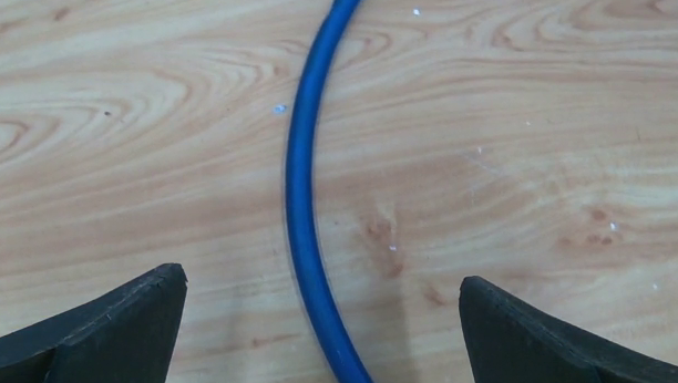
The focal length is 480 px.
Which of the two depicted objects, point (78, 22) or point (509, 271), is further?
point (78, 22)

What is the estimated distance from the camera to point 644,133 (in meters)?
0.21

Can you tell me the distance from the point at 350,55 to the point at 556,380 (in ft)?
0.60

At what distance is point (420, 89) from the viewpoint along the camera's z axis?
229 millimetres

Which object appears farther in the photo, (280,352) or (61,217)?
(61,217)

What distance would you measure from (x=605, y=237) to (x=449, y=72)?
10.0 cm

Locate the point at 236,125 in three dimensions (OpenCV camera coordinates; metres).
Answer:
(-0.049, -0.031, 0.229)

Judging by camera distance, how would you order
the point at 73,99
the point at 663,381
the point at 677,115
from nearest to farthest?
the point at 663,381 < the point at 677,115 < the point at 73,99

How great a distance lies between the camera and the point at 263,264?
206 mm

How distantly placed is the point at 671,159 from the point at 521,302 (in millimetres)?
141

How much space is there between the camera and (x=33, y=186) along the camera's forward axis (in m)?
0.23

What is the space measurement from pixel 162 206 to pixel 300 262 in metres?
0.07

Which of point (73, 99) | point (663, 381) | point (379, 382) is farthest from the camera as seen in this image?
point (73, 99)

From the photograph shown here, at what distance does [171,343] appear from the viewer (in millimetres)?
136

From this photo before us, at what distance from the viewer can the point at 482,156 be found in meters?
0.22

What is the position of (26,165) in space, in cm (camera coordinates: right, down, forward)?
(-15.3, -1.3, 22.9)

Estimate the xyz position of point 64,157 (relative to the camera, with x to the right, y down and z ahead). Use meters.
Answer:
(-0.134, -0.016, 0.229)

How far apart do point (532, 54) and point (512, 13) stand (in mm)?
24

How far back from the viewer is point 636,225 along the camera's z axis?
20.2 cm

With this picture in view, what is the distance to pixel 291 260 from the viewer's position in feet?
0.68

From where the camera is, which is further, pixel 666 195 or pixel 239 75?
pixel 239 75

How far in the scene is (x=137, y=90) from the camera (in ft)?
0.78

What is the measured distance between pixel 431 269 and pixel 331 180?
59 mm
